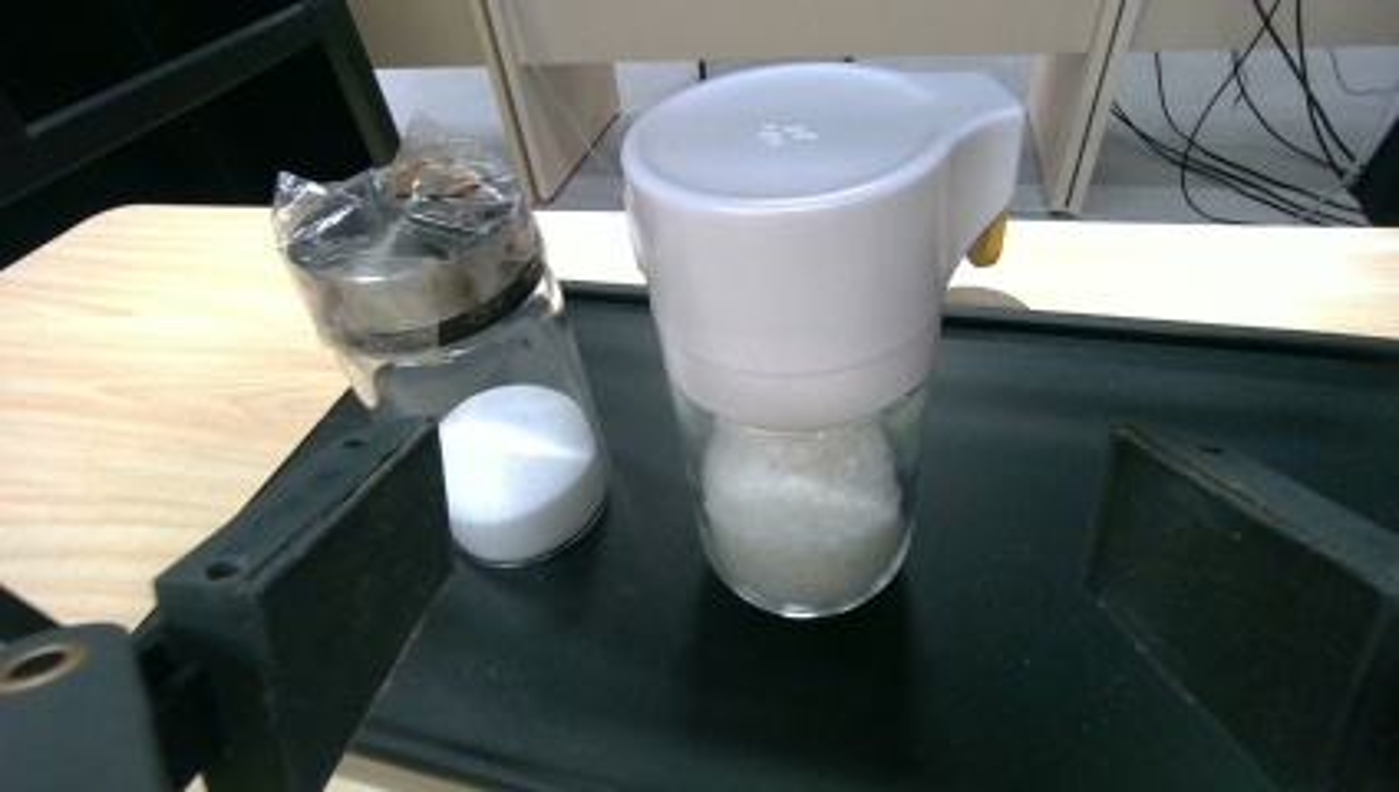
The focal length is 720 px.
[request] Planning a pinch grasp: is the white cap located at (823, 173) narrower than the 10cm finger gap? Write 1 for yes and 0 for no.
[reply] 1
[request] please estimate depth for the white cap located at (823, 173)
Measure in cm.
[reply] 11.3cm
